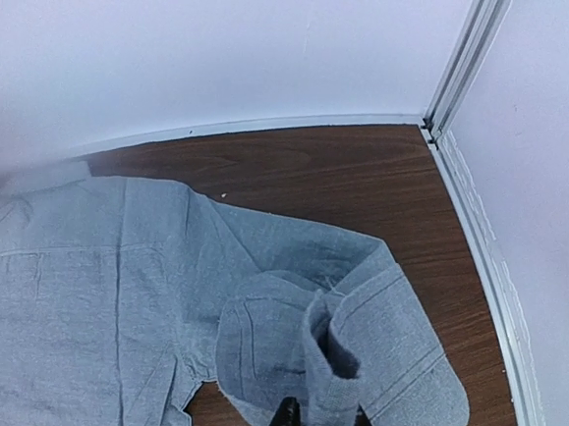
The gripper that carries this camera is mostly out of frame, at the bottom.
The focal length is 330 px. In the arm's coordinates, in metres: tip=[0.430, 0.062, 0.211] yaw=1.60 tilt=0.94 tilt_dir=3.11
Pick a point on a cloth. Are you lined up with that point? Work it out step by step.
Cloth: at (120, 272)
Going straight down, the gripper lands at: (302, 409)
Error right in the picture ≈ -0.189 m
Error up in the picture ≈ 0.120 m
Picture right, in the arm's axes = (cos(yaw), sin(yaw)) = (cos(1.60), sin(1.60)) = (-0.029, 1.000)
Picture up, in the arm's axes = (-sin(yaw), cos(yaw)) = (-1.000, -0.029)
Move = error right · picture right + error up · picture up = -0.189 · (-0.029, 1.000) + 0.120 · (-1.000, -0.029) = (-0.115, -0.192) m
Target = tip + move = (0.430, 0.062) + (-0.115, -0.192) = (0.315, -0.130) m
Length of the move = √((-0.115)² + (-0.192)²) = 0.224 m
Lined up (within 0.02 m)? 0.224 ≥ 0.02, so no
